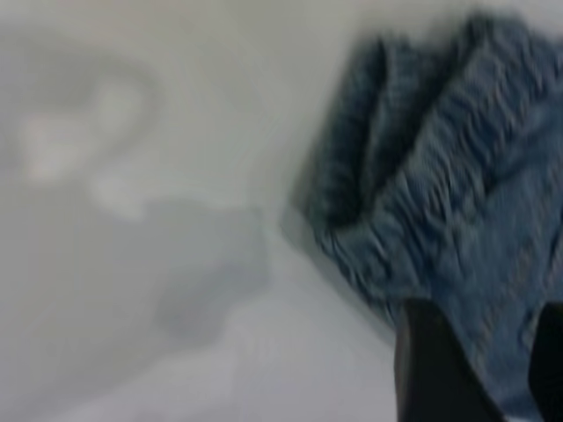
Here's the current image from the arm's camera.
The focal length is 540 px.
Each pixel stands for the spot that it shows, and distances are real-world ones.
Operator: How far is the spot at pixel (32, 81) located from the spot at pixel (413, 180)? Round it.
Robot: About 14 cm.
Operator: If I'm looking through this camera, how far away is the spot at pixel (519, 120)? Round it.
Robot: About 24 cm.
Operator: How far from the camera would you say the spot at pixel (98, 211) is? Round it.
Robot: About 20 cm.
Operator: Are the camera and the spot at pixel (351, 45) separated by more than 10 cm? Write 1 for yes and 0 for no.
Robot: 1
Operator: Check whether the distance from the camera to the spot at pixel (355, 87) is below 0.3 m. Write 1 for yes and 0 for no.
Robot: 1
